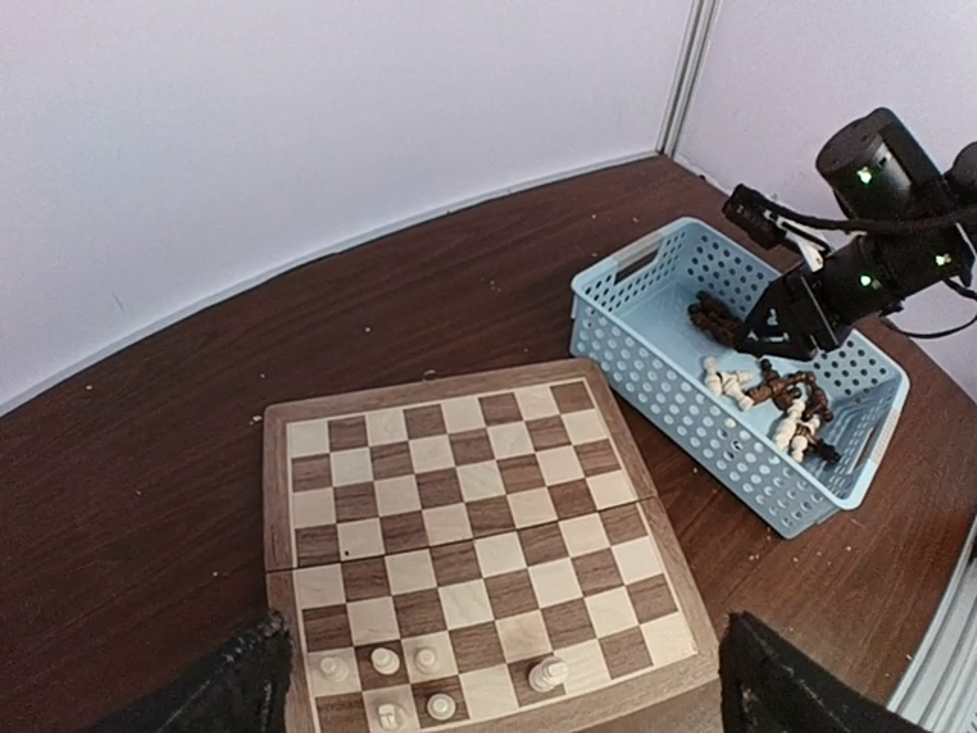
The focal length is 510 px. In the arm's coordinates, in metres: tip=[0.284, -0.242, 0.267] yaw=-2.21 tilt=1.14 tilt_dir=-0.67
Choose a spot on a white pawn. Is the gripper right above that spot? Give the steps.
White pawn: pixel (551, 672)
Where the gripper would land: (481, 716)
Error right in the image ≈ 0.039 m
Error up in the image ≈ 0.024 m
Image right, in the arm's axes = (cos(yaw), sin(yaw)) = (cos(-2.21), sin(-2.21)) = (-0.597, -0.803)
Image up, in the arm's axes = (-sin(yaw), cos(yaw)) = (0.803, -0.597)
Move = error right × image right + error up × image up = 0.039 × (-0.597, -0.803) + 0.024 × (0.803, -0.597) = (-0.004, -0.046) m
Target = tip + move = (0.284, -0.242) + (-0.004, -0.046) = (0.280, -0.288) m
Length of the move = √((-0.004)² + (-0.046)²) = 0.046 m
Lined up (within 0.02 m)? 0.046 ≥ 0.02, so no
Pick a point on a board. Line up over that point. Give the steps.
Board: pixel (460, 518)
Where the gripper would land: (481, 716)
Error right in the image ≈ -0.018 m
Error up in the image ≈ 0.135 m
Image right, in the arm's axes = (cos(yaw), sin(yaw)) = (cos(-2.21), sin(-2.21)) = (-0.597, -0.803)
Image up, in the arm's axes = (-sin(yaw), cos(yaw)) = (0.803, -0.597)
Move = error right × image right + error up × image up = -0.018 × (-0.597, -0.803) + 0.135 × (0.803, -0.597) = (0.119, -0.066) m
Target = tip + move = (0.284, -0.242) + (0.119, -0.066) = (0.403, -0.308) m
Length of the move = √(0.119² + (-0.066)²) = 0.136 m
Already lined up (within 0.02 m)? 0.136 ≥ 0.02, so no
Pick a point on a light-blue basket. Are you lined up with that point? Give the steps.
Light-blue basket: pixel (791, 495)
Where the gripper would land: (481, 716)
Error right in the image ≈ 0.231 m
Error up in the image ≈ 0.140 m
Image right, in the arm's axes = (cos(yaw), sin(yaw)) = (cos(-2.21), sin(-2.21)) = (-0.597, -0.803)
Image up, in the arm's axes = (-sin(yaw), cos(yaw)) = (0.803, -0.597)
Move = error right × image right + error up × image up = 0.231 × (-0.597, -0.803) + 0.140 × (0.803, -0.597) = (-0.025, -0.269) m
Target = tip + move = (0.284, -0.242) + (-0.025, -0.269) = (0.259, -0.511) m
Length of the move = √((-0.025)² + (-0.269)²) = 0.270 m
Lined up (within 0.02 m)? 0.270 ≥ 0.02, so no
